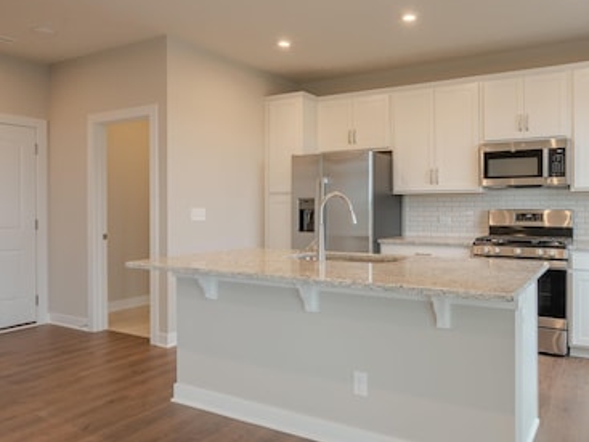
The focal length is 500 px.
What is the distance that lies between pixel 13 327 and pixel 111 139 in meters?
2.27

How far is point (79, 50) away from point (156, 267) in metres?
3.17

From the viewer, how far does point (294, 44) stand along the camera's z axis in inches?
179

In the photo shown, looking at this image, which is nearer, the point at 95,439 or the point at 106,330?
the point at 95,439

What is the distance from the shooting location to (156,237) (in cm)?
454

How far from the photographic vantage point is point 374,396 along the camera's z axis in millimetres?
2393

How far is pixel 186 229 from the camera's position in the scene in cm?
462

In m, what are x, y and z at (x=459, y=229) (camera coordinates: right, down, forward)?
(1.67, 0.08, 4.84)

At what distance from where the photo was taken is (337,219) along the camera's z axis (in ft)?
16.0

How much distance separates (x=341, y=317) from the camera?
2.50 m

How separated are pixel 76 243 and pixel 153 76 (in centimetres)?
189

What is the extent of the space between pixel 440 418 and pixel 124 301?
500 centimetres

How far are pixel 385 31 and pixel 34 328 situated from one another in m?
4.43

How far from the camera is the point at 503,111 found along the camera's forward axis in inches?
167

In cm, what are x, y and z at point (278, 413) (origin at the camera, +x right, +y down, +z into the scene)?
(-7, 104, 274)

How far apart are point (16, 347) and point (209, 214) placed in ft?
6.41

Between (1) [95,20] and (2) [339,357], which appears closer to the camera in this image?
(2) [339,357]

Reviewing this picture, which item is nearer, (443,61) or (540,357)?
(540,357)

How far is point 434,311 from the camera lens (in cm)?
217

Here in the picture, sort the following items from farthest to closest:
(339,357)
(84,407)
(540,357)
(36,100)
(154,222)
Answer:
(36,100), (154,222), (540,357), (84,407), (339,357)

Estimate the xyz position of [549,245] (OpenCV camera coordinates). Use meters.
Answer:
(2.08, 0.20, 3.82)

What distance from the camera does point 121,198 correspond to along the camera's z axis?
634cm

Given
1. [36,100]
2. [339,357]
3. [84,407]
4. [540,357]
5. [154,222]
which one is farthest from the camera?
[36,100]
